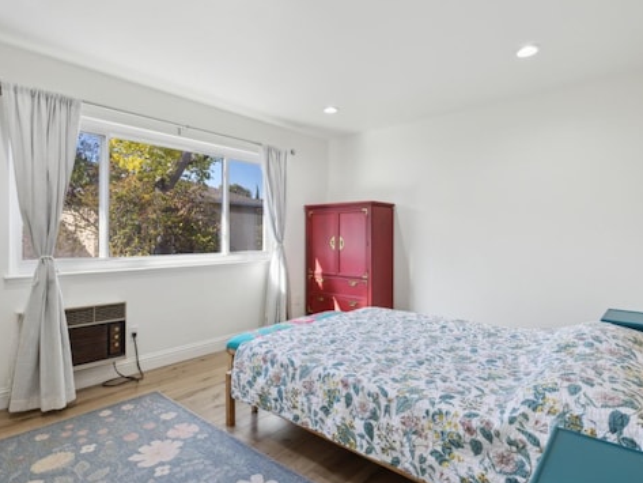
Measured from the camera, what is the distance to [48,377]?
8.79 ft

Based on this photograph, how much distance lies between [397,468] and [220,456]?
1003mm

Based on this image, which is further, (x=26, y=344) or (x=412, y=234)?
(x=412, y=234)

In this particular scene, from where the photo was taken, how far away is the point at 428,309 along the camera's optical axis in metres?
4.32

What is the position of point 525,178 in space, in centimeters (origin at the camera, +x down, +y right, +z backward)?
(-59, 192, -369)

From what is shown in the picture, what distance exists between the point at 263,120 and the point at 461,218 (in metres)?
2.41

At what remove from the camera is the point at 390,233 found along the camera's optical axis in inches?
179

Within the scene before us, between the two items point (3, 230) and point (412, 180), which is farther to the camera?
point (412, 180)

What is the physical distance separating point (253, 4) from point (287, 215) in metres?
2.68

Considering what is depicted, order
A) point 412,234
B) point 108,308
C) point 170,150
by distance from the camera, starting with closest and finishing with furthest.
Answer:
point 108,308 < point 170,150 < point 412,234

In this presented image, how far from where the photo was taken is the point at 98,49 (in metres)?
2.79

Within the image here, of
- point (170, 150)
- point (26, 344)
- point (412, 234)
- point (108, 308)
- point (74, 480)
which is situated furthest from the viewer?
point (412, 234)

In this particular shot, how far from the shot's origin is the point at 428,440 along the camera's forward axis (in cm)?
159

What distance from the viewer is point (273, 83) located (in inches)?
134

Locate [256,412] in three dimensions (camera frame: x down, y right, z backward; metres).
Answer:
(1.16, -0.44, -2.66)

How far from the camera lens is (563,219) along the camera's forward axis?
3.47 meters

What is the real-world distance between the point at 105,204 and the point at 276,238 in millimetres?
1767

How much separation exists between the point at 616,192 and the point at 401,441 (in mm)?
2891

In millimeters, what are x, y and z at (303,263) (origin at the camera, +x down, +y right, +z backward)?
(272, -220, -4907)

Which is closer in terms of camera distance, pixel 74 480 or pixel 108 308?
pixel 74 480

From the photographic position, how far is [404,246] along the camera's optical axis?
4526 millimetres

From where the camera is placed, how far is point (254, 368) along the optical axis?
7.57 feet

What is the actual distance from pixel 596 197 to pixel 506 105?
1199 mm
